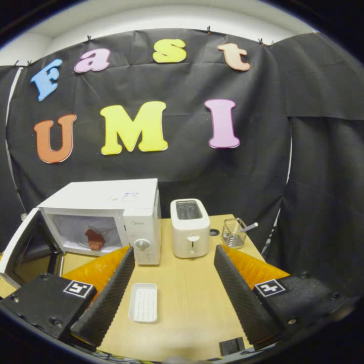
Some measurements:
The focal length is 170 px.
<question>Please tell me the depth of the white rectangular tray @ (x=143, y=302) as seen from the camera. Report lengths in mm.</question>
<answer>306 mm</answer>
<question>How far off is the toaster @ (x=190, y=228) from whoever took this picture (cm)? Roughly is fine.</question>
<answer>48 cm</answer>
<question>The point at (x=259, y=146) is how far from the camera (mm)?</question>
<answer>840 mm</answer>
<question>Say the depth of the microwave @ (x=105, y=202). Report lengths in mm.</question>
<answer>444 mm</answer>
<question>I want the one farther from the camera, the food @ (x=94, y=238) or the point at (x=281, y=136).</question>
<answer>the point at (x=281, y=136)</answer>
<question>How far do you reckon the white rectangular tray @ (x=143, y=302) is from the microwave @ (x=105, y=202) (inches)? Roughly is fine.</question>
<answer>14 in</answer>
